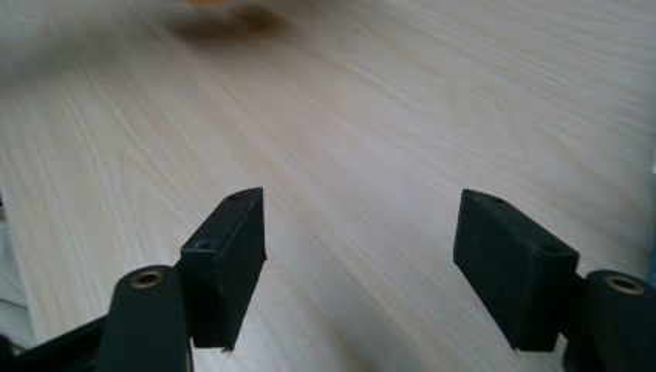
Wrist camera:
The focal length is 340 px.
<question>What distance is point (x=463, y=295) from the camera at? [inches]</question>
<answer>~5.4 inches</answer>
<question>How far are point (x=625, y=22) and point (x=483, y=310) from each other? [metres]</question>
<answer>~0.229 metres</answer>
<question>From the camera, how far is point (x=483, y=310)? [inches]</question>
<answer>~5.2 inches</answer>
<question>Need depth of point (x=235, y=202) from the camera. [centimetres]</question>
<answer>~9.0 centimetres</answer>
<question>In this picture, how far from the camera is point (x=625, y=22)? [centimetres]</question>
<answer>~22.4 centimetres</answer>
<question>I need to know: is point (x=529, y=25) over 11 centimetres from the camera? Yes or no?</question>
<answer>yes</answer>
